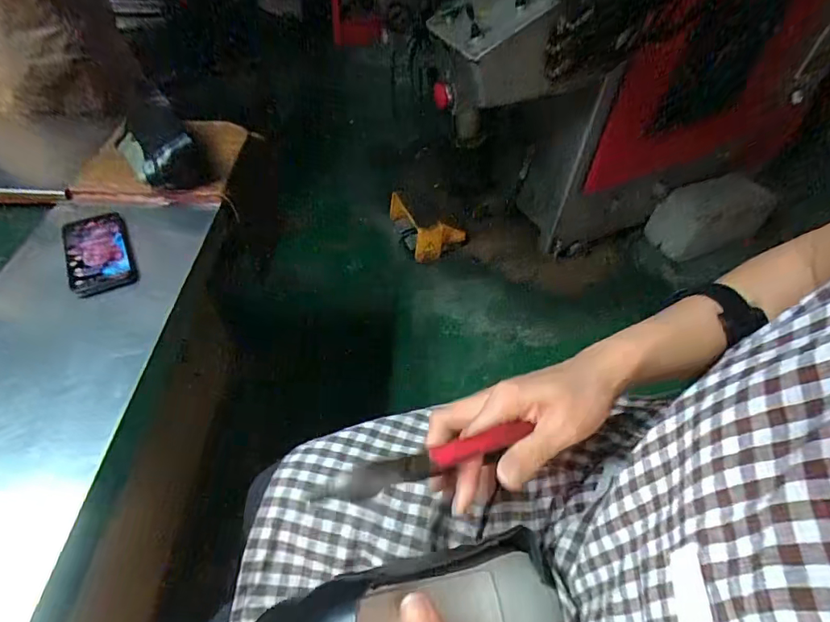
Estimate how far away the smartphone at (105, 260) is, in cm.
65.8
